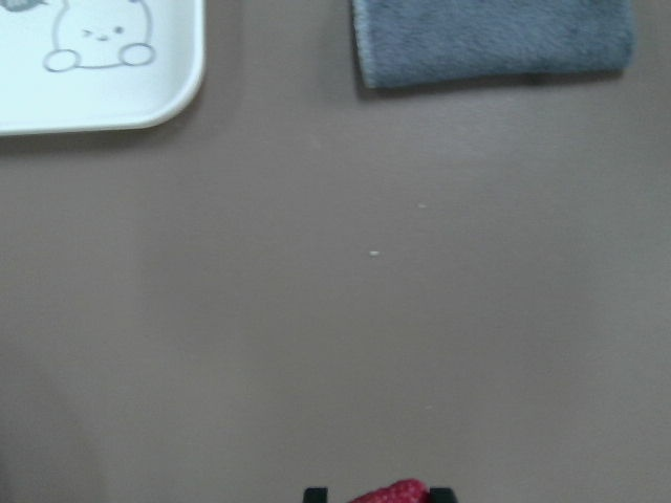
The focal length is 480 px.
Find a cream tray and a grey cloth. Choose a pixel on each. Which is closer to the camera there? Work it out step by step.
Cream tray: pixel (95, 63), depth: about 25.2 cm
Grey cloth: pixel (493, 36), depth: about 21.7 cm
Depths: 21.7 < 25.2
Closer to the camera: grey cloth
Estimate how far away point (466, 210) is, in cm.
22.6
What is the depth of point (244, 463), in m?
0.225
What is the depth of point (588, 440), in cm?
21.1
